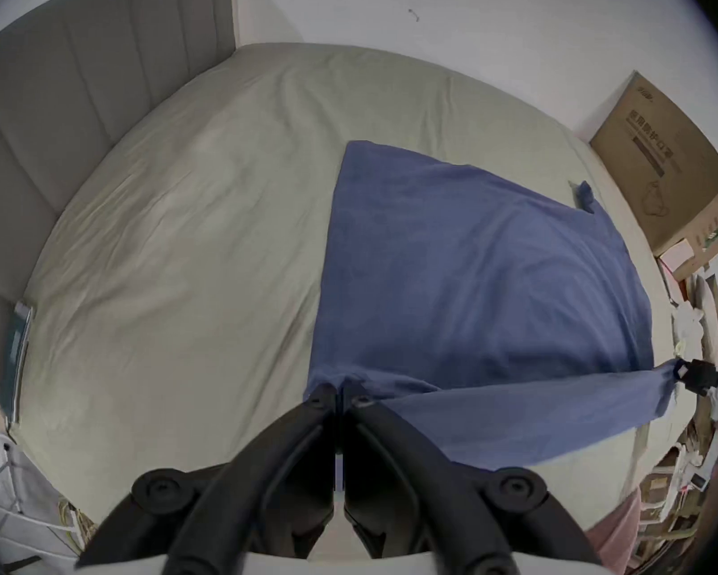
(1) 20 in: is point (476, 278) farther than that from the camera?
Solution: no
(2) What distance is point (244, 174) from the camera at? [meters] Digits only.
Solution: 0.256
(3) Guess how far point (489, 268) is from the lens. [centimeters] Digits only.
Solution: 25.5
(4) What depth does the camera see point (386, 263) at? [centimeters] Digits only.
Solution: 23.3
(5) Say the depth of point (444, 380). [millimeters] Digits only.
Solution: 196
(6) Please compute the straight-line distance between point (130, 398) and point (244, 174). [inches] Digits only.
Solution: 10.3
